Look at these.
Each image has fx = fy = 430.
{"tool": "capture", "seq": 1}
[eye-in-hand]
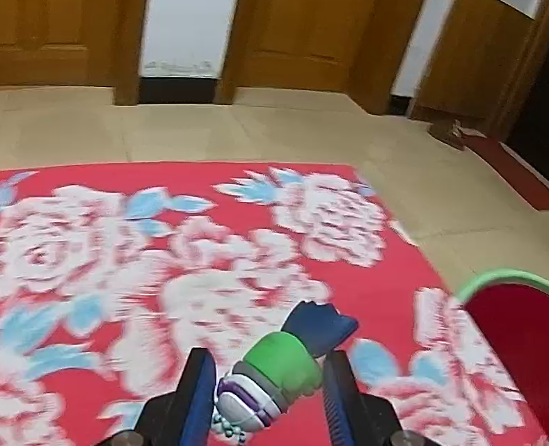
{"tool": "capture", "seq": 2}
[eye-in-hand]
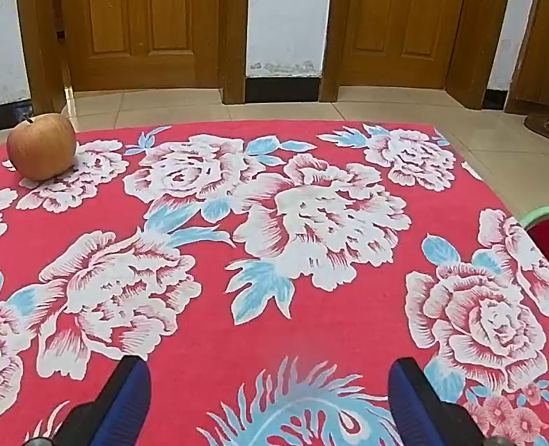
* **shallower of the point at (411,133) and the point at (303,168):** the point at (303,168)
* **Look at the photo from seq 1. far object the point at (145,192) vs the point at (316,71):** the point at (316,71)
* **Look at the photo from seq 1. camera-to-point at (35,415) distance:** 0.181 m
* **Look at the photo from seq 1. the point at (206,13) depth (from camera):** 1.597 m
